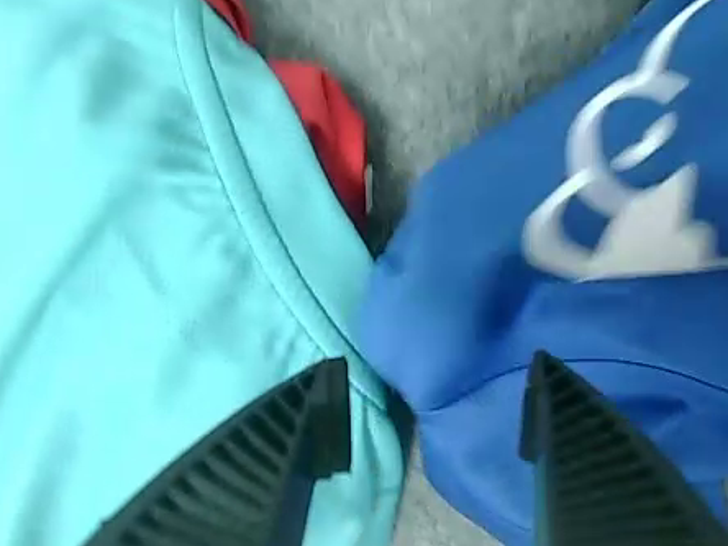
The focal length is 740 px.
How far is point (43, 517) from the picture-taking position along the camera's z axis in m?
0.20

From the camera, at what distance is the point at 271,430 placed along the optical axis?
0.11m

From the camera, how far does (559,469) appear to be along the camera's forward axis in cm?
10.0

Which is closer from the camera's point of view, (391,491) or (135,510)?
(135,510)

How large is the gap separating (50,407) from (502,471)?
11.9 cm

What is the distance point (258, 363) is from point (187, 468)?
98 millimetres

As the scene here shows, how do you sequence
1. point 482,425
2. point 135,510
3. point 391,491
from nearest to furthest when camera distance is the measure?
1. point 135,510
2. point 482,425
3. point 391,491

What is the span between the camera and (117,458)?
0.660 feet

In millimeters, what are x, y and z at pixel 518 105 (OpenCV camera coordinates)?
(49, -53, 232)

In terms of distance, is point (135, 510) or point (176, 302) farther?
point (176, 302)

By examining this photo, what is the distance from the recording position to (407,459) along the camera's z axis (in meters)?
0.23

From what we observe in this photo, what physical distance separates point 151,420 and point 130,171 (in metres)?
0.07

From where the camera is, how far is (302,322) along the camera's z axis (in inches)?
7.86

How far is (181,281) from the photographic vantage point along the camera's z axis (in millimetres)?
196

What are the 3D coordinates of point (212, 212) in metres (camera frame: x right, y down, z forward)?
(-0.040, -0.016, 0.197)

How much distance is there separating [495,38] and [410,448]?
133 mm

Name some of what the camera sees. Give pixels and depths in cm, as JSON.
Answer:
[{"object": "red shirt", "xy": [312, 120], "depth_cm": 20.9}, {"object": "teal shirt", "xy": [82, 235], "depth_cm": 19.4}]

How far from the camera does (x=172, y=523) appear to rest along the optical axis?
92 mm
